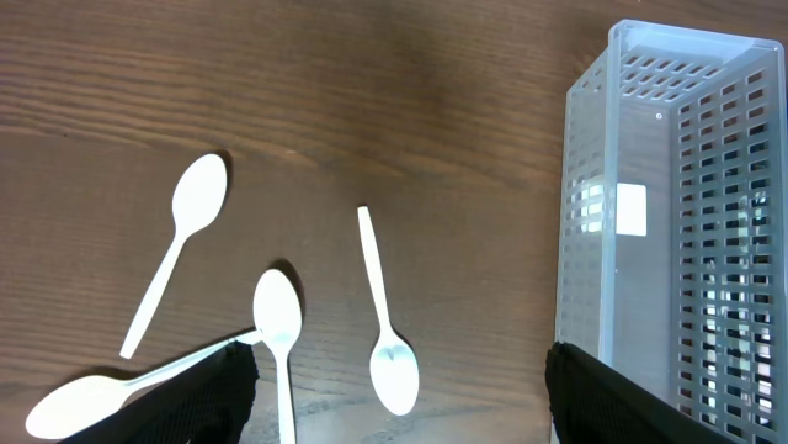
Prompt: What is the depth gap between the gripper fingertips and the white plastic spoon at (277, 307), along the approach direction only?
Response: Around 17.9 cm forward.

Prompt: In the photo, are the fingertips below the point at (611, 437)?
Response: No.

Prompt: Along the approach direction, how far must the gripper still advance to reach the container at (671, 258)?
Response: 23.2 cm ahead.

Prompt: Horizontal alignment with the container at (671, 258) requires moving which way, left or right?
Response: The container at (671, 258)? right.

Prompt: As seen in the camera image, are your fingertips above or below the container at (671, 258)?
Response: The fingertips appear below the container at (671, 258) in the camera image.

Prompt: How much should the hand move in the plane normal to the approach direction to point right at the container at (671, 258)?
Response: To center the container at (671, 258) on the tool axis, the gripper moves 24.3 cm to the right and 11.0 cm down.

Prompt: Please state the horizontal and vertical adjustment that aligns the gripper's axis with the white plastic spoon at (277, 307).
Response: You'd move 9.3 cm to the left and 12.4 cm down.

